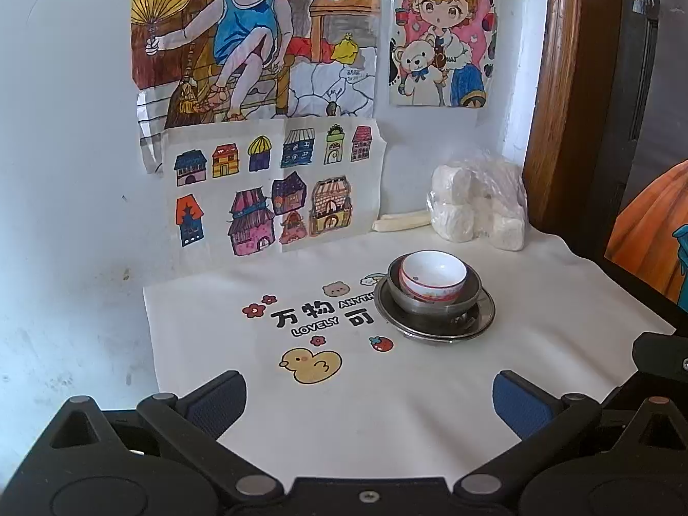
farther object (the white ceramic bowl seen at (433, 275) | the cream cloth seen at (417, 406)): The white ceramic bowl.
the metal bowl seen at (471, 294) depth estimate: 50 cm.
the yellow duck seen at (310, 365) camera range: 46 cm.
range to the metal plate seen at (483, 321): 51 cm.
